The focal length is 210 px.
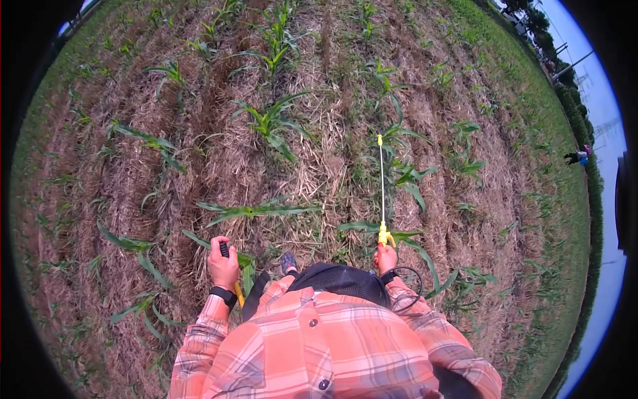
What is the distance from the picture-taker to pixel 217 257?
0.399 m

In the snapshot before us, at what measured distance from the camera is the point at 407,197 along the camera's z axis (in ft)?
4.600

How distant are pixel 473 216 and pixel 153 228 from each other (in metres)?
2.626

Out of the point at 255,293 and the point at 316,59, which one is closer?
the point at 255,293

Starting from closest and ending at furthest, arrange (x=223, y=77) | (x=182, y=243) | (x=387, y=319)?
(x=387, y=319) → (x=182, y=243) → (x=223, y=77)

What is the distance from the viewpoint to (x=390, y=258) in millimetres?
548

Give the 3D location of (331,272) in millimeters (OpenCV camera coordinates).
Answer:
(22, 135, 390)

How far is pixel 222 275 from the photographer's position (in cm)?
39.3

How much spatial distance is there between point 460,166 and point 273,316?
1.964m

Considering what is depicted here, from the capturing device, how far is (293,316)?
0.245 m

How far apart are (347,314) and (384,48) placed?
2.377 meters

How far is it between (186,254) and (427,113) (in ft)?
7.196

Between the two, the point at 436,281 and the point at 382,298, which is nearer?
the point at 382,298

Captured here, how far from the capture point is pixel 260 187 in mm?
1278

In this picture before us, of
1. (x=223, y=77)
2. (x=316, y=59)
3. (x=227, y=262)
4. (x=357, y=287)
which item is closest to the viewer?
(x=357, y=287)

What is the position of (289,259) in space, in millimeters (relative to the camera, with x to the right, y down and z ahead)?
(-183, 331, 1189)

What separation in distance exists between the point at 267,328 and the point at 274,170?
3.836ft

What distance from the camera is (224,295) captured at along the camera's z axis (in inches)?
14.80

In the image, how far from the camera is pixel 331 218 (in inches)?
48.83

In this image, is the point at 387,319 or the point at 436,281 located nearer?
the point at 387,319

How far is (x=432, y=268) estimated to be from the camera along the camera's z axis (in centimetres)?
85.4

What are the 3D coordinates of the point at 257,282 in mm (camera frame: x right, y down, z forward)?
(-181, 227, 543)

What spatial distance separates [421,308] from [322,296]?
22.3 centimetres
